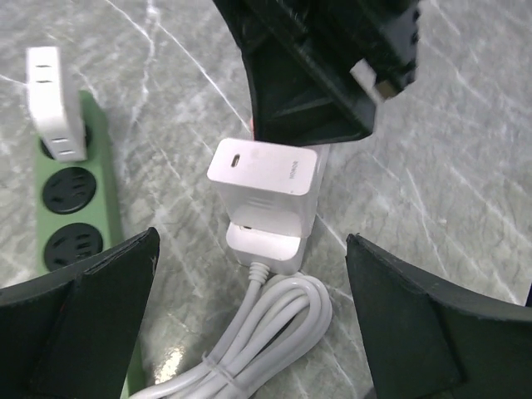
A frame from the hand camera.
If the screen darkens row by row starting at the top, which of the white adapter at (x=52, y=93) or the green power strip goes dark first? The white adapter
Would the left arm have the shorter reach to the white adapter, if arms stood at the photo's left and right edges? Yes
